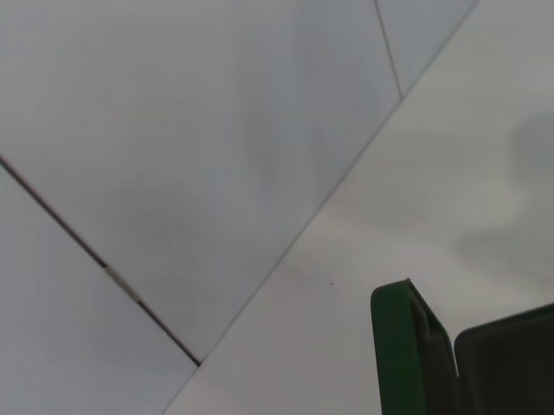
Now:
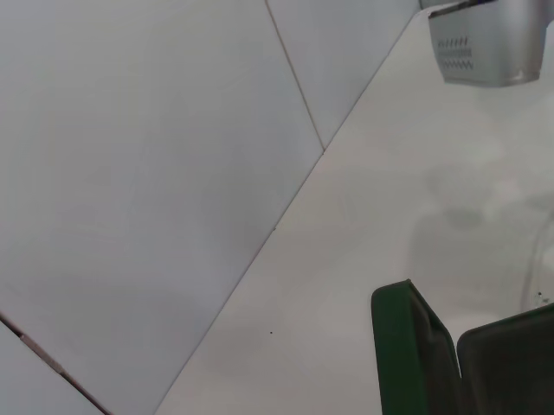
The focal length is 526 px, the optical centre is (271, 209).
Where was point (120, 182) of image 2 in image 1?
[199, 128]
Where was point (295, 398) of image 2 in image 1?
[349, 347]
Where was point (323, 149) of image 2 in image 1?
[400, 98]
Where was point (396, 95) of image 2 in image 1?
[486, 44]
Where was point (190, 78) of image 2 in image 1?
[273, 22]
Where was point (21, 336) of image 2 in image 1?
[105, 267]
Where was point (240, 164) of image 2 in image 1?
[314, 112]
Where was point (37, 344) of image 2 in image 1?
[118, 275]
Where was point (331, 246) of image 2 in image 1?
[398, 203]
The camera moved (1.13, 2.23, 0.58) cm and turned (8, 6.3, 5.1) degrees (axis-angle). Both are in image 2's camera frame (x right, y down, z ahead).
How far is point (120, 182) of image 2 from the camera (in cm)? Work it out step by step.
Match in image 1: (199, 128)
Lens distortion: small
Without the rotation = (199, 128) rotated by (-8, -6.3, -5.1) degrees = (136, 210)
Shift in y = 210 - 182 = 28 px
Pixels from centre = 210 - 209 = 1 px
Depth = (focal length · move down - pixels from centre · move ahead) / shift = (526 · 2.23 - 1 · 0.58) / 28 = (1172.98 - 0.58) / 28 = 1172.4 / 28 = 41.9 cm
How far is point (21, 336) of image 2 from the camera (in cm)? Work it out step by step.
Match in image 1: (105, 267)
Lens distortion: small
Without the rotation = (105, 267) rotated by (-8, -6.3, -5.1) degrees = (43, 366)
Shift in y = 366 - 336 = 30 px
Pixels from centre = 366 - 209 = 157 px
Depth = (focal length · move down - pixels from centre · move ahead) / shift = (526 · 2.23 - 157 · 0.58) / 30 = (1172.98 - 91.06) / 30 = 1081.92 / 30 = 36.1 cm
